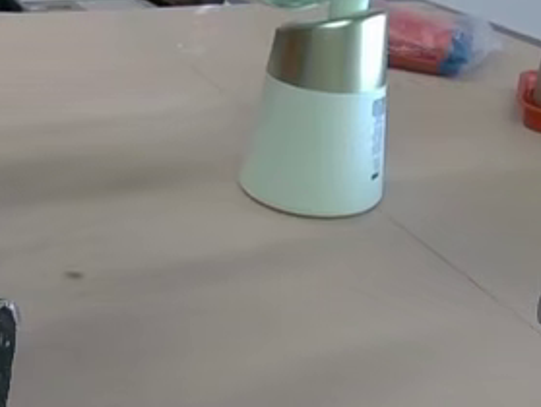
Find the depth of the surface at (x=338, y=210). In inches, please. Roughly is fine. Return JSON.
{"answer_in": 16}
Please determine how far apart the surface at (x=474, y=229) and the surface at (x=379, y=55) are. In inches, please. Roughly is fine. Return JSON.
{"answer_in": 4}
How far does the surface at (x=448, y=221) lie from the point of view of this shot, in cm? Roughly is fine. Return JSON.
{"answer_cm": 42}
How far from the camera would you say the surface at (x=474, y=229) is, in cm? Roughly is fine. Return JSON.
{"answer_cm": 42}
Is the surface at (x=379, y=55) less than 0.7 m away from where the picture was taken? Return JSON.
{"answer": true}
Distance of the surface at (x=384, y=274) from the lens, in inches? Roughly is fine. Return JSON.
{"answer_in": 14}
